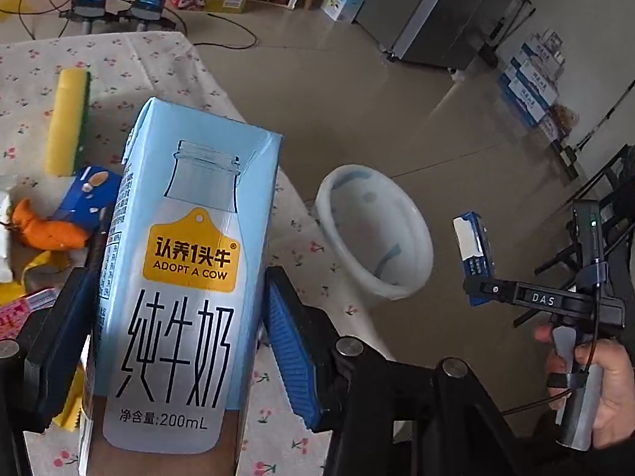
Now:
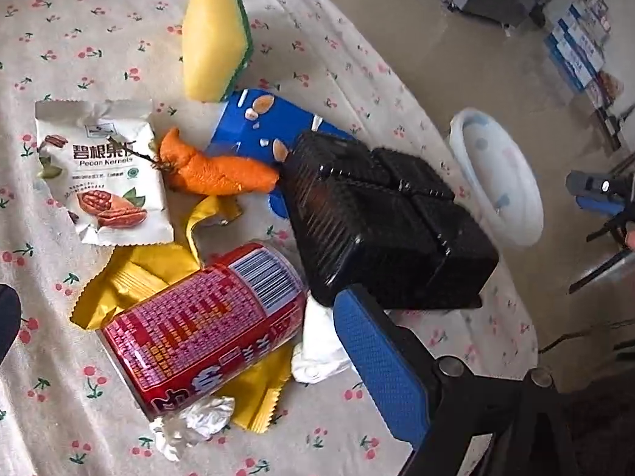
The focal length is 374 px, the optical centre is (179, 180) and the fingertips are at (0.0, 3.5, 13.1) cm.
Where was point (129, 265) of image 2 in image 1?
out of view
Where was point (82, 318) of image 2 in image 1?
out of view
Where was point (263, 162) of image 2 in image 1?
[81, 226]
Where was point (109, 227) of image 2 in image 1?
out of view
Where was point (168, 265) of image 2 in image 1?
[6, 298]
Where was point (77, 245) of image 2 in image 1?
out of view
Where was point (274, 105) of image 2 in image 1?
[108, 179]
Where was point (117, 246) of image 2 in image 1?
out of view
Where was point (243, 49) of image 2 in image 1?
[77, 137]
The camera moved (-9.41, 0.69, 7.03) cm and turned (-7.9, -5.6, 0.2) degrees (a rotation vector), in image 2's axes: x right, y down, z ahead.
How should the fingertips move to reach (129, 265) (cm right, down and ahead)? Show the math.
Match in image 1: out of view, so can't triangulate
Estimated depth: about 19.2 cm
Right of the camera = (x - centre x) * depth / focal length = (129 - 179) * 19.2 / 374 = -2.6 cm
Down from the camera = (y - centre y) * depth / focal length = (265 - 180) * 19.2 / 374 = 4.4 cm
From the fingertips = (right, down, depth) - fingertips = (-2.6, 4.4, 19.2) - (0.0, 3.5, 13.1) = (-2.6, 0.9, 6.1) cm
Between the fingers? no
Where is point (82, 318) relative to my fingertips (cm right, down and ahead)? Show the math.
Match in image 1: out of view, so can't triangulate
Estimated depth: about 17.3 cm
Right of the camera: about -4.8 cm
Down from the camera: about 6.8 cm
From the fingertips = (right, down, depth) - fingertips = (-4.8, 6.8, 17.3) - (0.0, 3.5, 13.1) = (-4.8, 3.3, 4.2) cm
Between the fingers? no
